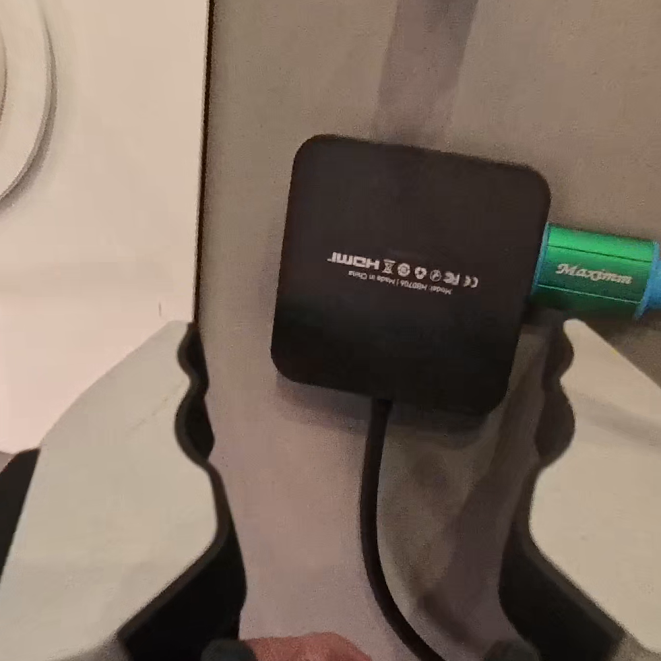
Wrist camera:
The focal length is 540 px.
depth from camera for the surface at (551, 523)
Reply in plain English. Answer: I'd say 7.0 centimetres.
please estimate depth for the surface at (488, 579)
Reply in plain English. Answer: It's about 15.2 centimetres away.
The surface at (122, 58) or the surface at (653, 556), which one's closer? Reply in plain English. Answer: The surface at (653, 556) is nearer.
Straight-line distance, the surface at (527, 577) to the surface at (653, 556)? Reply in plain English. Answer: They're about 1.6 centimetres apart.
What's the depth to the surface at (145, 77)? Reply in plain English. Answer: Roughly 15.2 centimetres.
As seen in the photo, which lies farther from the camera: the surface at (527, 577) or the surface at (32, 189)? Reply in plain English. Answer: It would be the surface at (32, 189).
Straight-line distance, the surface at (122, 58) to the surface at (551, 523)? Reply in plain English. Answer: It's about 15.3 centimetres.
